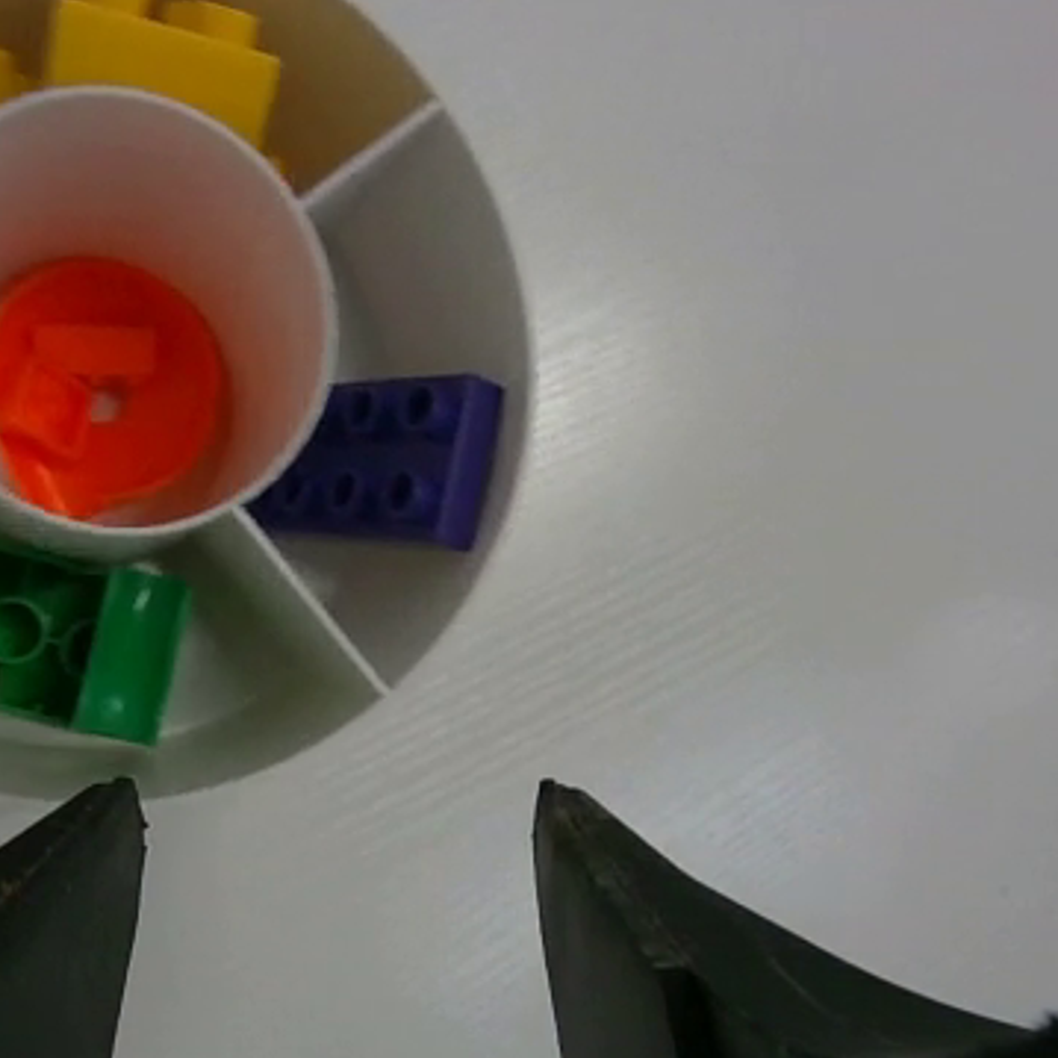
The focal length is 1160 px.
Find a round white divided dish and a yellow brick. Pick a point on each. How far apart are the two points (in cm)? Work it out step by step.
Round white divided dish: pixel (266, 667), depth ≈ 22.5 cm
Yellow brick: pixel (193, 57), depth ≈ 16.7 cm
Difference in the image plane ≈ 8.9 cm
Depth difference = 22.5 − 16.7 = 5.8 cm
Total distance = √(difference in the image plane² + depth difference²) = √(8.9² + 5.8²) = 10.6 cm
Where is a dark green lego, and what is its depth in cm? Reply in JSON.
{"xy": [42, 638], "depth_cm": 22.6}
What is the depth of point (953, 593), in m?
0.351
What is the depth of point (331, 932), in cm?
29.7
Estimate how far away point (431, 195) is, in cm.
21.3
